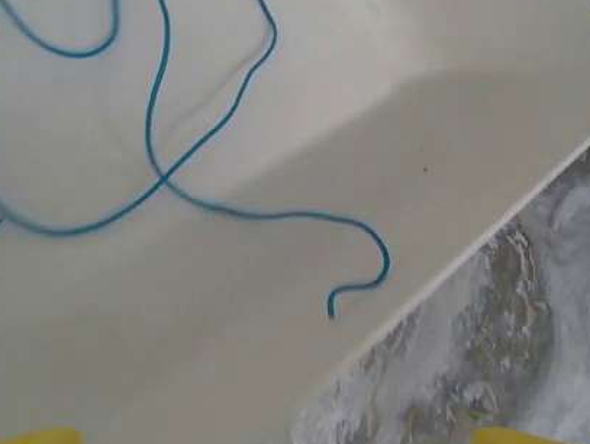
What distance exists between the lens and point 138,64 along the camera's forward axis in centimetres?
21.9

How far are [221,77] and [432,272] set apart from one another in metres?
0.127

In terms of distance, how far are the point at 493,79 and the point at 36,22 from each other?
0.188 m

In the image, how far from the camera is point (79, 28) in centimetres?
21.4

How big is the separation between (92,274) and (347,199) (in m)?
0.106

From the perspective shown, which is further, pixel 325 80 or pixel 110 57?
pixel 325 80

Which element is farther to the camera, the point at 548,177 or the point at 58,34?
the point at 58,34

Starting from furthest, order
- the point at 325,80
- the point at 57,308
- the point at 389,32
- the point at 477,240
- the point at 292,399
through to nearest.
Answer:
1. the point at 389,32
2. the point at 325,80
3. the point at 57,308
4. the point at 477,240
5. the point at 292,399

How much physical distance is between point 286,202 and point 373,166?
4.6cm

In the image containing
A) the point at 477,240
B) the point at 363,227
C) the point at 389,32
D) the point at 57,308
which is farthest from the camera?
the point at 389,32

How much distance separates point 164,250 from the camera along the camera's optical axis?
0.199m

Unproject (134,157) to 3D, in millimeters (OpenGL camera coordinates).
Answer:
(-59, 23, -206)

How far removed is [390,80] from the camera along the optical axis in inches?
10.74

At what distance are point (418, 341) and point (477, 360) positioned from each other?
30 millimetres

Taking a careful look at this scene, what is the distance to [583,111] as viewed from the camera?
8.34 inches

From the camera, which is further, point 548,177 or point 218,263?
point 218,263

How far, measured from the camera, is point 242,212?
0.709 feet

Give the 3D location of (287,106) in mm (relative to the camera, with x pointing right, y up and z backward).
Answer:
(-3, 48, -243)

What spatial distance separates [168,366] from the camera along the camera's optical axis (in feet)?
0.600

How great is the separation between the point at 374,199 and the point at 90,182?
0.372ft

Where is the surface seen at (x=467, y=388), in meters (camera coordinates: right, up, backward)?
(0.071, -0.068, -0.235)

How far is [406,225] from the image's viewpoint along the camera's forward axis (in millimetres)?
233

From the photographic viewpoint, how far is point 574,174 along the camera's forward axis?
1.011 feet
